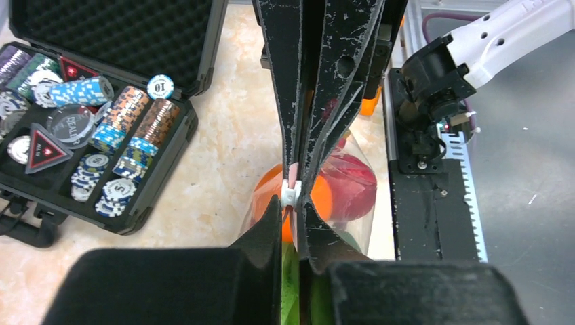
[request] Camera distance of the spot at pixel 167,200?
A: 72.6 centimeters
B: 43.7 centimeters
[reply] B
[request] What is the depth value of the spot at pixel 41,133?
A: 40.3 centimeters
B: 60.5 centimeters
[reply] A
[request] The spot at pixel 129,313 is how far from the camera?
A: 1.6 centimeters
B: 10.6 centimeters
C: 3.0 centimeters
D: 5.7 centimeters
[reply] C
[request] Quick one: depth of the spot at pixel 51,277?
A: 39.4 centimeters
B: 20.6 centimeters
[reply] A
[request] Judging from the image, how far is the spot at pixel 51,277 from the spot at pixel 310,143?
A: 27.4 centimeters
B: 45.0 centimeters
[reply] B
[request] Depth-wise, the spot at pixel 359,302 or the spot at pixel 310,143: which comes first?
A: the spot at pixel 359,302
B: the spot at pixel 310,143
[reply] A
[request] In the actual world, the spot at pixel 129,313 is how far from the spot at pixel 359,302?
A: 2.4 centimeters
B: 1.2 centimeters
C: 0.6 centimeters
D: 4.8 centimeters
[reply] A
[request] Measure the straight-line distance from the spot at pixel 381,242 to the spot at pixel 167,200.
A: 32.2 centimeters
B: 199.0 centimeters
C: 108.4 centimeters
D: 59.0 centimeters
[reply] A
